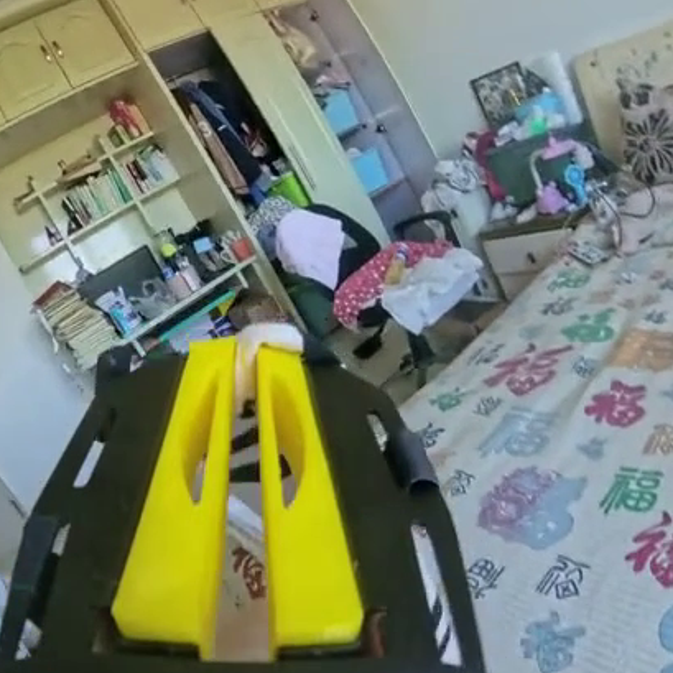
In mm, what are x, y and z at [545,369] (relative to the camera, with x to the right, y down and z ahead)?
(475, 69, 1005)

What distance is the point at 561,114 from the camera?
179.8cm

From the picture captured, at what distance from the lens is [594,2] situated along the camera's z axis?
152.0 cm

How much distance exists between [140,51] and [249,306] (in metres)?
1.530

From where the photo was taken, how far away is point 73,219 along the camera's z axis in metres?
2.345

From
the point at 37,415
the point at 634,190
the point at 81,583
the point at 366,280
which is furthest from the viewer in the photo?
the point at 37,415

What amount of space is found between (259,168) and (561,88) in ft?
5.303

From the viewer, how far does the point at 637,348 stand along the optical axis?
0.891 metres

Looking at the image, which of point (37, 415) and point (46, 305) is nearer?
point (46, 305)

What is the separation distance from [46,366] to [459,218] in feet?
8.016

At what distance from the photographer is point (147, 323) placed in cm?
228.4

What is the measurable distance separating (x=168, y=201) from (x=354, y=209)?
1.138m

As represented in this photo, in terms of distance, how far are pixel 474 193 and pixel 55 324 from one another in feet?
6.975

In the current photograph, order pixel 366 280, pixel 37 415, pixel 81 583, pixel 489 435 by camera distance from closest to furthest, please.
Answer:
pixel 81 583
pixel 489 435
pixel 366 280
pixel 37 415

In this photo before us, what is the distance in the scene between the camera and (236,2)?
2286 mm

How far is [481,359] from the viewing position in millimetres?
1206

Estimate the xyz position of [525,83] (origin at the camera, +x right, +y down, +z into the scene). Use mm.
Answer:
(928, -1169, 1940)

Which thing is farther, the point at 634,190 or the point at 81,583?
the point at 634,190

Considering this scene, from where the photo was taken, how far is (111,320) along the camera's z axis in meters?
2.272

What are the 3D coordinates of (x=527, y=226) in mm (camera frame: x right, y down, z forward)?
(832, -470, 1915)

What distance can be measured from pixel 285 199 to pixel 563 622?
2.418 metres

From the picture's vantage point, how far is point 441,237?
6.240 ft
